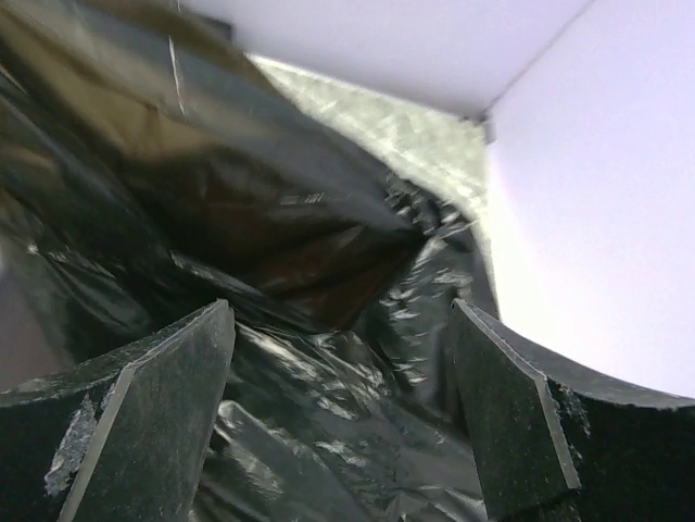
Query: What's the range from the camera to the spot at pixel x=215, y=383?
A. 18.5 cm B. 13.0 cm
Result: B. 13.0 cm
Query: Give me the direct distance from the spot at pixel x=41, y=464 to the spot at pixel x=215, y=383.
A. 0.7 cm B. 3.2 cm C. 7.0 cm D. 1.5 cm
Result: C. 7.0 cm
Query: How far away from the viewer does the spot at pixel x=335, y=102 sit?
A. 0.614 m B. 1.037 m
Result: A. 0.614 m
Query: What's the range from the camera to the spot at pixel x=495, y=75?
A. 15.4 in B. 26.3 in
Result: B. 26.3 in
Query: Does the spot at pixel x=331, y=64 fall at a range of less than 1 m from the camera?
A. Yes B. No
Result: A. Yes
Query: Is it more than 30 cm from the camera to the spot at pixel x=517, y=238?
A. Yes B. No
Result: A. Yes
